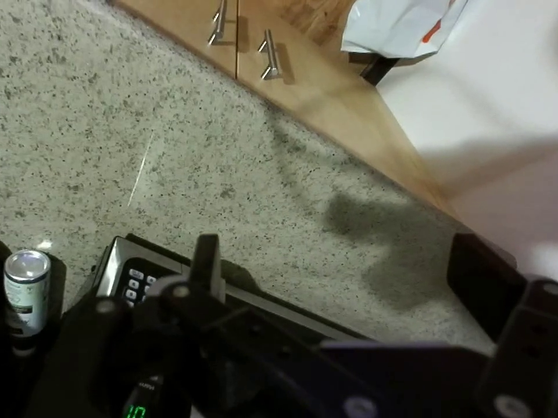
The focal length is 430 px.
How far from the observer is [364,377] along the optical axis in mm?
88

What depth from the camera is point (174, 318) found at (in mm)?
106

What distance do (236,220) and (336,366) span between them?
228mm

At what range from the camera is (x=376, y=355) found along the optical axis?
0.095 meters

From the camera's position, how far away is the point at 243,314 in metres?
0.097

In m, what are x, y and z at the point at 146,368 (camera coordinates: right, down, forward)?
(-0.036, 0.043, 0.112)

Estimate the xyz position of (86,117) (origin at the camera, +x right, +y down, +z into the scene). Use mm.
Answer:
(-114, -54, 248)

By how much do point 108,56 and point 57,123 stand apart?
55 millimetres

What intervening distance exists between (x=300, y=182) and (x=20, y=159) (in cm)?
18.0

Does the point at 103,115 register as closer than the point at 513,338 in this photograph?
No

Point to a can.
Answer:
(27, 293)

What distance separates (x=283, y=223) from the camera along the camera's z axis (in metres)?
0.308

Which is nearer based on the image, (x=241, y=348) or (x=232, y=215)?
(x=241, y=348)

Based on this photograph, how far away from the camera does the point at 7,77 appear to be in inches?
9.07

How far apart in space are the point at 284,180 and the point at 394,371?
0.206 metres

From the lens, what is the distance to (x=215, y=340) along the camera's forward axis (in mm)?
90

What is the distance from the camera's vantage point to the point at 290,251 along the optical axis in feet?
1.063

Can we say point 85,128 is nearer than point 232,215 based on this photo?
Yes
